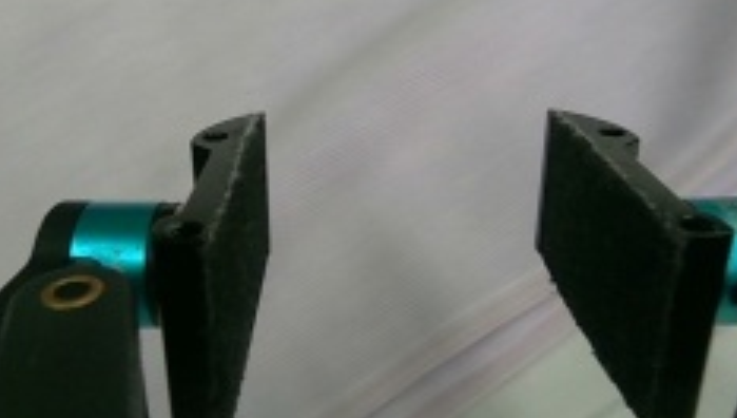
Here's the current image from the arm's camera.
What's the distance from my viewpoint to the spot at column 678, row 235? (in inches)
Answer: 2.9
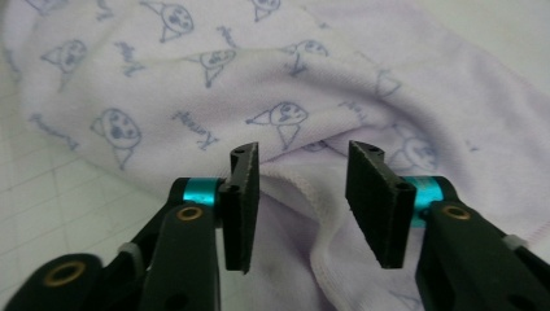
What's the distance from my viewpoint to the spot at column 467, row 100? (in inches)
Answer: 7.3
